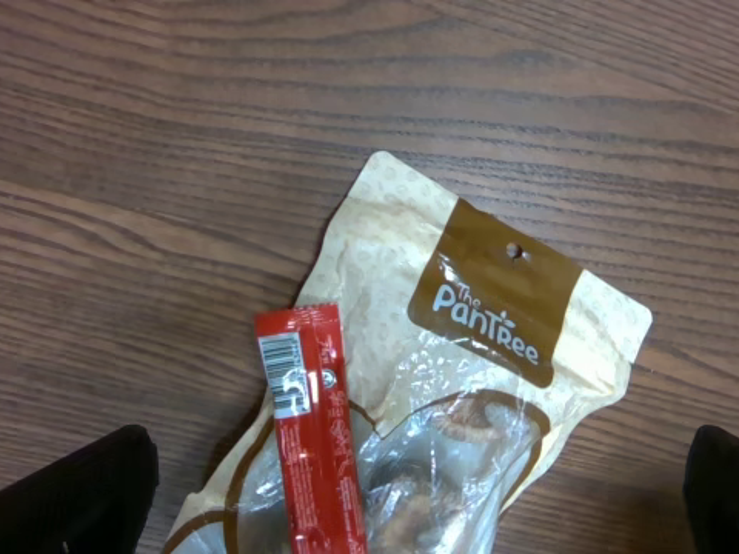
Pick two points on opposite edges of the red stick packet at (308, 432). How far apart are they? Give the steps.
Actual size ≈ 2.7 cm
Endpoints: (277, 436), (348, 428)
Size in the image = √((348 - 277)² + (436 - 428)²) = 71 px
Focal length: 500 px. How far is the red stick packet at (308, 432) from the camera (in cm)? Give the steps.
Distance = focal length × actual size / size in the image = 500 × 2.7 / 71 = 19.0 cm
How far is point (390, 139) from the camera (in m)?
0.22
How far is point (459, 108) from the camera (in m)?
0.23
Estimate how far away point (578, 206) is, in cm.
23.8
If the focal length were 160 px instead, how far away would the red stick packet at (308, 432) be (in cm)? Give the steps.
Distance = focal length × actual size / size in the image = 160 × 2.7 / 71 = 6.1 cm
